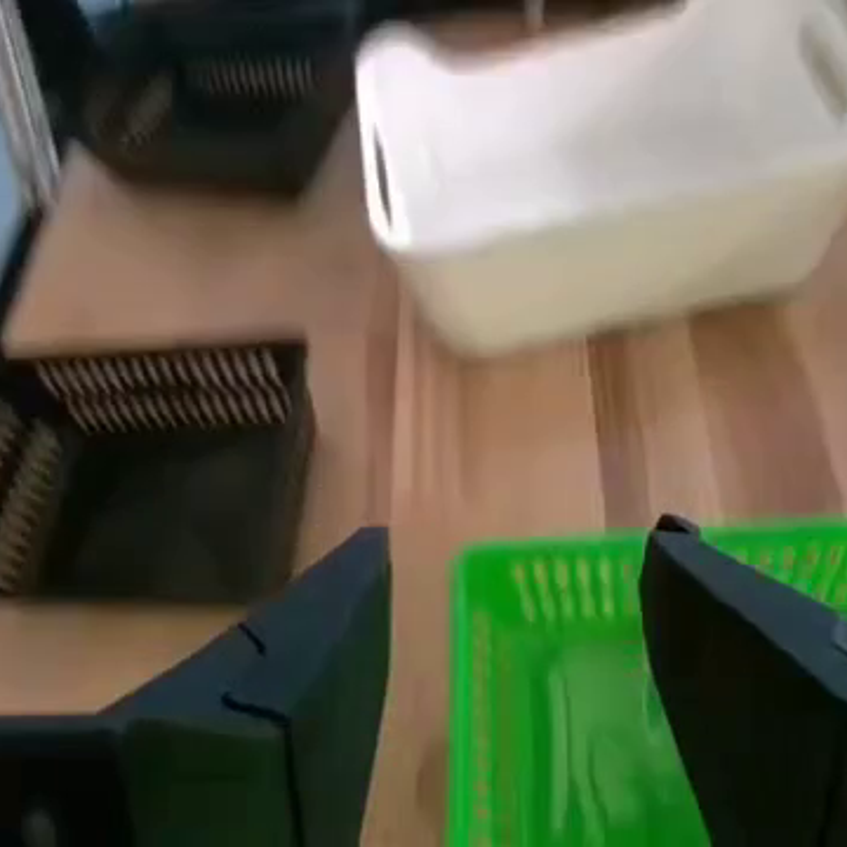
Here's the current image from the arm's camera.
Figure out the three-component gripper-frame offset to the white basket at (615, 168). In m, please.

right: 0.075 meters, up: 0.042 meters, forward: 0.324 meters

Could you tell me the side and height adjustment to line the gripper up with the green basket at (568, 775) in m?

right: 0.029 meters, down: 0.146 meters

What is the projected distance from the fingertips to the black basket at (114, 492) along the approach direction in m?

around 0.222 meters

Give me the range from the camera to the green basket at (568, 775). In m, please.

around 0.258 meters

Sideways adjustment for the black basket at (114, 492) in m?

left: 0.166 meters

